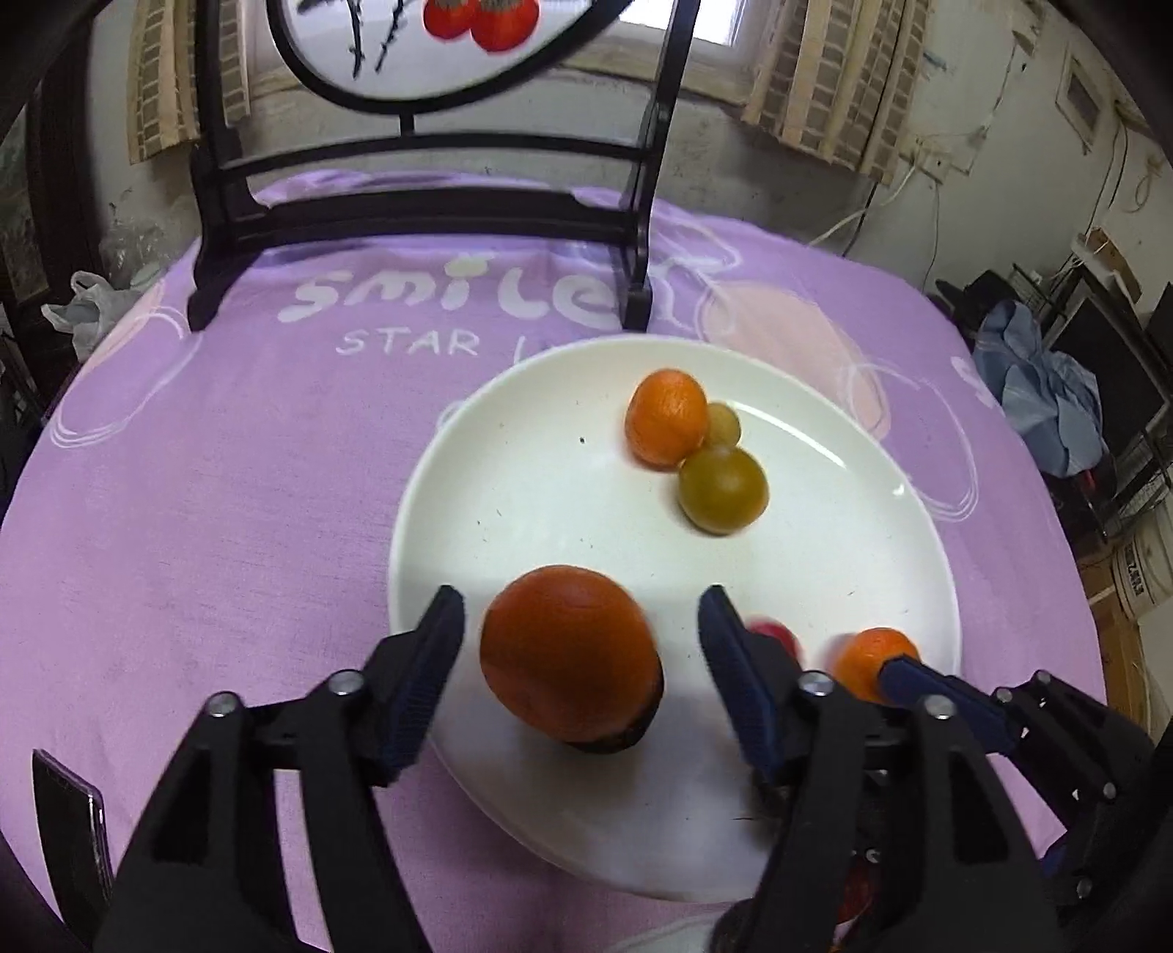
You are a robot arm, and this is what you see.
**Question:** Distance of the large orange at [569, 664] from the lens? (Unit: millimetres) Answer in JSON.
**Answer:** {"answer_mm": 88}

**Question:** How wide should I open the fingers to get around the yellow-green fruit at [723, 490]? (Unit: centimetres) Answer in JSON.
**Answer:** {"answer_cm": 3.9}

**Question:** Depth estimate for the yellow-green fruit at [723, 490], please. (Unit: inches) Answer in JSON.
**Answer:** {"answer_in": 7.0}

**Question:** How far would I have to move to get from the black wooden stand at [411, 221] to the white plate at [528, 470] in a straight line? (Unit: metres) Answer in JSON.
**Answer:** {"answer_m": 0.228}

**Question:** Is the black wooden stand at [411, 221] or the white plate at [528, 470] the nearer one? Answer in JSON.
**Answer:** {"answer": "white plate"}

